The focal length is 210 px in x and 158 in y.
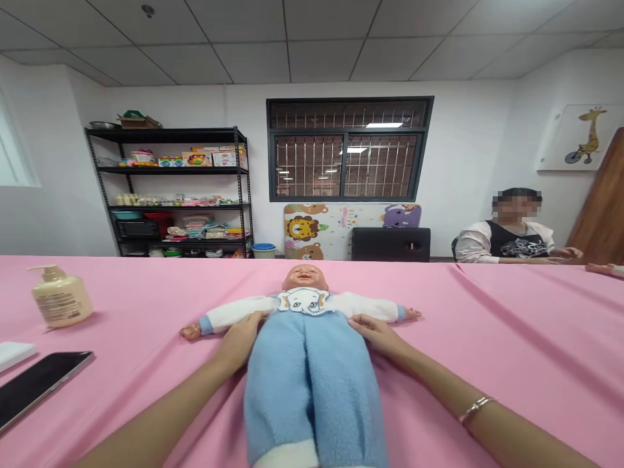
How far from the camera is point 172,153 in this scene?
2080mm

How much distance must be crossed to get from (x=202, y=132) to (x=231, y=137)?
0.905ft

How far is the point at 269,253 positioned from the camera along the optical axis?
94.56 inches

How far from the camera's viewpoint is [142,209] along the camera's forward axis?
220.9cm

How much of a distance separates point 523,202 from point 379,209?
134.7cm

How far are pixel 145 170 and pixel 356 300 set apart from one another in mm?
2782

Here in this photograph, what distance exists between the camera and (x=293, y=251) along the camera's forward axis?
243.8 cm

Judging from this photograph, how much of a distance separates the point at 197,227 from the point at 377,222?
2151 mm

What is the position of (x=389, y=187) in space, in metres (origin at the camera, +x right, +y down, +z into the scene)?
(0.985, -0.793, 2.770)

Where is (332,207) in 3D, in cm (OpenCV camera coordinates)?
(22.5, -40.4, 240.7)

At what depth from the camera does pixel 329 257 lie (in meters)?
2.574

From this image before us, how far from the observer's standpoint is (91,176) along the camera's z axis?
1.910 meters

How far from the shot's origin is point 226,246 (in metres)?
2.298

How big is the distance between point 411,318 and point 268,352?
1.150 feet

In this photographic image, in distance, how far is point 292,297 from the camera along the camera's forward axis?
1.395ft

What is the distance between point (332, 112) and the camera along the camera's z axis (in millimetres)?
2249

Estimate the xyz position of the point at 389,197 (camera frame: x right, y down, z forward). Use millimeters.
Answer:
(970, -613, 2721)

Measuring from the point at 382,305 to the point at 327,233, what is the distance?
1.987m
